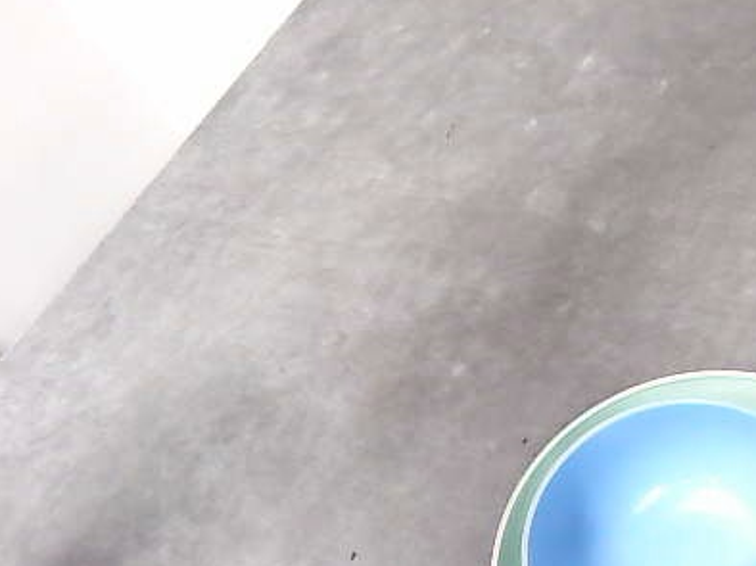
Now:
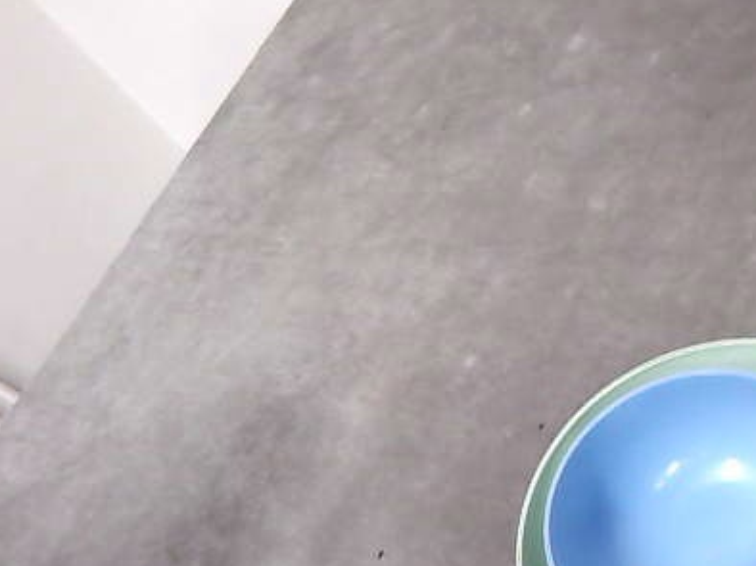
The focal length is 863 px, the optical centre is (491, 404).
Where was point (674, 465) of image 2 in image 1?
[656, 490]
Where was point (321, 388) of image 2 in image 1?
[305, 384]
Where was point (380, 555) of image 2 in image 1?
[353, 556]
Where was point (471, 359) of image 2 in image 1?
[459, 368]
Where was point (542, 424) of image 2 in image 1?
[526, 439]
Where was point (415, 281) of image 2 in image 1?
[409, 284]
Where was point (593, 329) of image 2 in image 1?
[584, 348]
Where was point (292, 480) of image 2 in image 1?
[269, 474]
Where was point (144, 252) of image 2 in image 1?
[136, 231]
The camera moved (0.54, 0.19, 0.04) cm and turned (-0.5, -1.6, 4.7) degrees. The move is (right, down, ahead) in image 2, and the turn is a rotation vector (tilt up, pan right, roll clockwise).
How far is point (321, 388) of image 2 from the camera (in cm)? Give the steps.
In image 1: (305, 384)
Lens distortion: small
Without the rotation = (305, 384) rotated by (0.5, 1.6, -4.7) degrees = (329, 391)
Shift in x = 329 − 321 = 8 px, too small to triangulate
Depth by eye ≈ 60.7 cm
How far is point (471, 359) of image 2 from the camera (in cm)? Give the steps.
In image 1: (459, 368)
Lens distortion: small
Without the rotation = (459, 368) rotated by (0.5, 1.6, -4.7) degrees = (480, 362)
Shift in x = 480 − 471 = 9 px, too small to triangulate
Depth by eye ≈ 55.1 cm
